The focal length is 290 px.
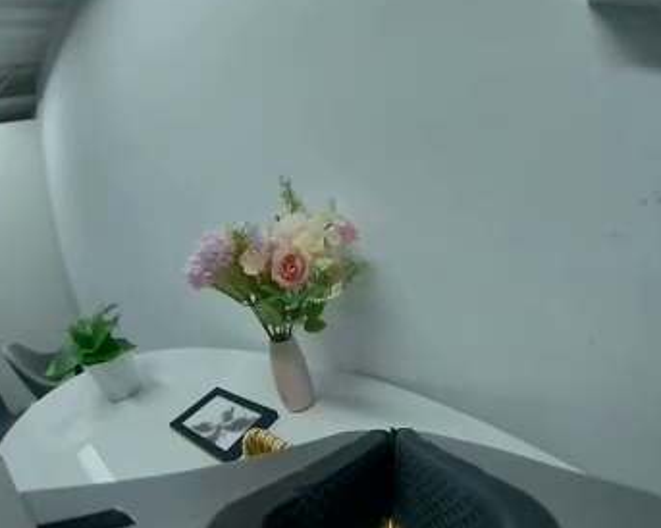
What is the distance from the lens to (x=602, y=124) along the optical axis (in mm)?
229

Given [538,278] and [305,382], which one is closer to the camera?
[538,278]

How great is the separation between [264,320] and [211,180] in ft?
1.184

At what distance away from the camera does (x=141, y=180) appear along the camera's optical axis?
80.4 cm

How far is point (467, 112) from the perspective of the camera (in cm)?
31.7

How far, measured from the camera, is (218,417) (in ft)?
1.511

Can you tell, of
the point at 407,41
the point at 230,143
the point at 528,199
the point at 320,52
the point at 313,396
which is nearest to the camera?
the point at 528,199

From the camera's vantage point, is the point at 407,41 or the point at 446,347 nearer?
the point at 407,41

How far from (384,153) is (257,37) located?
0.338 meters

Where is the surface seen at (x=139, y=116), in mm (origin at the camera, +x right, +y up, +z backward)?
(-552, 416, -745)

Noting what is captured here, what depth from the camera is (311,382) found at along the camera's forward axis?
46.7 cm

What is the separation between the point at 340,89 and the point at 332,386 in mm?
498

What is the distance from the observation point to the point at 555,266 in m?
0.298

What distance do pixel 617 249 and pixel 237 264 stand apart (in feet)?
1.546

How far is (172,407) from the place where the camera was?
1.682ft

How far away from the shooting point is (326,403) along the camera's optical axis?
0.471 metres

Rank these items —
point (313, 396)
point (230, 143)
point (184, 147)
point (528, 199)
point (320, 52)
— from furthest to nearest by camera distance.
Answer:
point (184, 147)
point (230, 143)
point (313, 396)
point (320, 52)
point (528, 199)

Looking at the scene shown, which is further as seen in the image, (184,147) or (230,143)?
(184,147)

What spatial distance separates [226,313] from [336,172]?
1.489 feet

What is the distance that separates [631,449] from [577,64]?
23.08 inches

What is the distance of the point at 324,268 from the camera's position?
373 millimetres

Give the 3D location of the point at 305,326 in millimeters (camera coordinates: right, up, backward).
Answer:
(-38, -92, -429)

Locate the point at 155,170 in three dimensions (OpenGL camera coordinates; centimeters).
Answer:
(-47.8, 25.2, -74.6)
